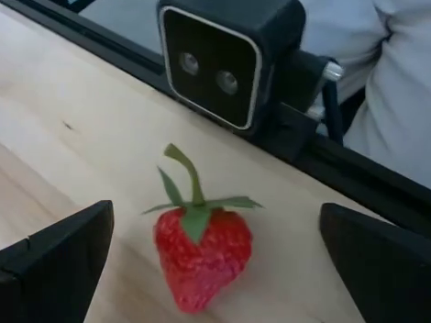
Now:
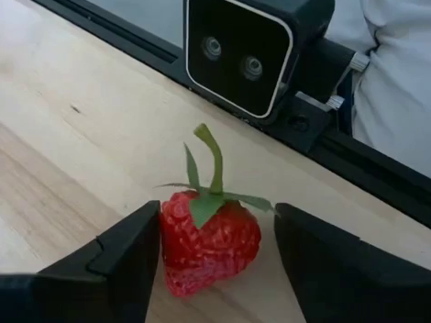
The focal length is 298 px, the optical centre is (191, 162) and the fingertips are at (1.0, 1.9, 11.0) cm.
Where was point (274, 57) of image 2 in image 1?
[245, 72]
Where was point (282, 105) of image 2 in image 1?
[266, 113]
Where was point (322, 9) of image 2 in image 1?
[289, 24]
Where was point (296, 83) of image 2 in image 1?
[276, 94]
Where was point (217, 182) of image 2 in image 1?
[197, 194]
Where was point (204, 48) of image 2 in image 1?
[182, 63]
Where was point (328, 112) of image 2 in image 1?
[313, 120]
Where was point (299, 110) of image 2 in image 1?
[283, 118]
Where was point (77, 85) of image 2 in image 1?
[70, 102]
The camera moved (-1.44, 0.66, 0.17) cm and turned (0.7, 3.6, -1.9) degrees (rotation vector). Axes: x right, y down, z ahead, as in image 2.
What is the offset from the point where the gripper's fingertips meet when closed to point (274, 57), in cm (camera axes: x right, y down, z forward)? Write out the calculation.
Match in image 1: (245, 72)
Lens distortion: small
Corrected for the turn = (245, 72) rotated by (-0.7, -3.6, 1.9) degrees = (229, 78)
Disparity in x = 229 − 274 = -45 px
Pixels from centre = 229 − 191 = 38 px
Depth = (focal length × move right − pixels from centre × move ahead) ÷ disparity = (298 × (-1.44) − 38 × 0.17) ÷ (-45) = (-429.12 − 6.46) ÷ (-45) = -435.58 ÷ (-45) = 9.7 cm
Right of the camera = (x − centre x) × depth ÷ focal length = (274 − 191) × 9.7 ÷ 298 = 2.7 cm
Down from the camera = (y − centre y) × depth ÷ focal length = (57 − 162) × 9.7 ÷ 298 = -3.4 cm
From the fingertips = (right, down, depth) − fingertips = (2.7, -3.4, 9.7) − (1.0, 1.9, 11.0) = (1.7, -5.3, -1.3) cm
Between the fingers? no
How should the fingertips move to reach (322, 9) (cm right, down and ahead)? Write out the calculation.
Match in image 1: (289, 24)
Lens distortion: small
Corrected for the turn = (289, 24) rotated by (-0.7, -3.6, 1.9) degrees = (272, 34)
Disparity in x = 272 − 322 = -50 px
Pixels from centre = 272 − 191 = 81 px
Depth = (focal length × move right − pixels from centre × move ahead) ÷ disparity = (298 × (-1.44) − 81 × 0.17) ÷ (-50) = (-429.12 − 13.77) ÷ (-50) = -442.89 ÷ (-50) = 8.9 cm
Right of the camera = (x − centre x) × depth ÷ focal length = (322 − 191) × 8.9 ÷ 298 = 3.9 cm
Down from the camera = (y − centre y) × depth ÷ focal length = (9 − 162) × 8.9 ÷ 298 = -4.6 cm
From the fingertips = (right, down, depth) − fingertips = (3.9, -4.6, 8.9) − (1.0, 1.9, 11.0) = (2.9, -6.5, -2.1) cm
Between the fingers? no
